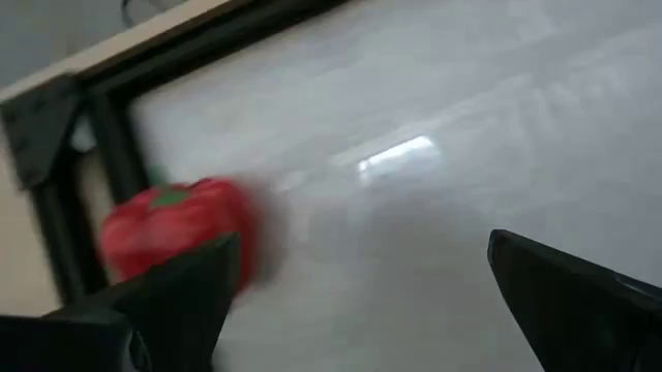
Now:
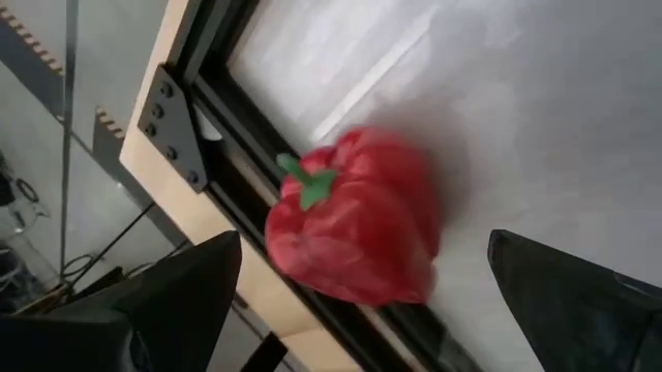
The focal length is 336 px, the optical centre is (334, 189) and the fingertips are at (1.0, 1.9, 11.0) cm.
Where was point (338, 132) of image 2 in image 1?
[202, 178]
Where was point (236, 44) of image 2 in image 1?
[147, 93]
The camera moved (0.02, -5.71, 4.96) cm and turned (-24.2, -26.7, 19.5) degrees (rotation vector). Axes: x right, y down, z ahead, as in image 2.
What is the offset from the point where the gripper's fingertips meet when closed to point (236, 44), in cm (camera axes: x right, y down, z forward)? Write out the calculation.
Match in image 1: (147, 93)
Lens distortion: small
With the camera's turn undone = (147, 93) rotated by (24.2, 26.7, -19.5) degrees = (258, -9)
Shift in y = -9 - 44 = -53 px
Pixels from centre = -9 - 189 = -198 px
Depth = (focal length * move down - pixels from centre * move ahead) / shift = (336 * (-5.71) - (-198) * 4.96) / (-53) = (-1918.56 - (-982.08)) / (-53) = -936.48 / (-53) = 17.7 cm
Right of the camera = (x - centre x) * depth / focal length = (236 - 334) * 17.7 / 336 = -5.2 cm
Down from the camera = (y - centre y) * depth / focal length = (44 - 189) * 17.7 / 336 = -7.6 cm
Offset = (right, down, depth) - fingertips = (-5.2, -7.6, 17.7) - (1.0, 1.9, 11.0) = (-6.2, -9.5, 6.7) cm
Between the fingers? no
